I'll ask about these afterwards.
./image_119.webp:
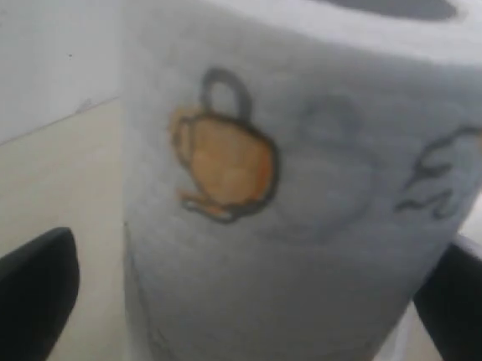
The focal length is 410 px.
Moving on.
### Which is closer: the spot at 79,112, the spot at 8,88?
The spot at 8,88.

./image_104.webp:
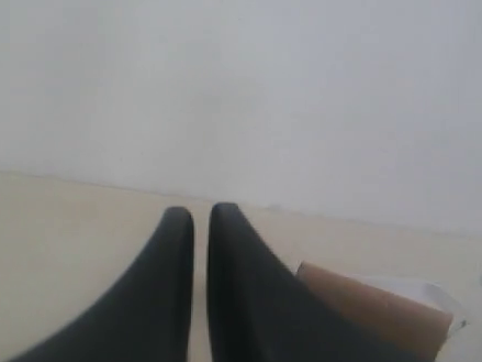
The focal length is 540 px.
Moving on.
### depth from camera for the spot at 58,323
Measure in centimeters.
Estimated at 45.2 centimeters.

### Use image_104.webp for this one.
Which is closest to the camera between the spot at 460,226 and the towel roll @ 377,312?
Looks like the towel roll @ 377,312.

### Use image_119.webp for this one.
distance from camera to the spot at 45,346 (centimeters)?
Maybe 10.6 centimeters.

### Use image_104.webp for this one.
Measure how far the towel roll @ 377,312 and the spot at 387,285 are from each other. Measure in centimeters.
15.2 centimeters or so.

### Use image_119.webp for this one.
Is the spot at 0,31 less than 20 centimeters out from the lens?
No

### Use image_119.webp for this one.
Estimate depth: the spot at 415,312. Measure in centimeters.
About 32.6 centimeters.

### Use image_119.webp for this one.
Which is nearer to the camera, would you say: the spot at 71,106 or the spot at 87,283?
That's the spot at 87,283.

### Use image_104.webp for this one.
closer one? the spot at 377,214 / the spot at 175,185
The spot at 175,185 is nearer the lens.

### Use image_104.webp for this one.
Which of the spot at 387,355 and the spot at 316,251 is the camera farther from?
I think the spot at 316,251.

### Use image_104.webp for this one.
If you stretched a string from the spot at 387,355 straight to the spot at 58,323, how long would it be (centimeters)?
~43.3 centimeters

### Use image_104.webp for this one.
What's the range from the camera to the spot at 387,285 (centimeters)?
The spot at 387,285 sits about 68.8 centimeters away.

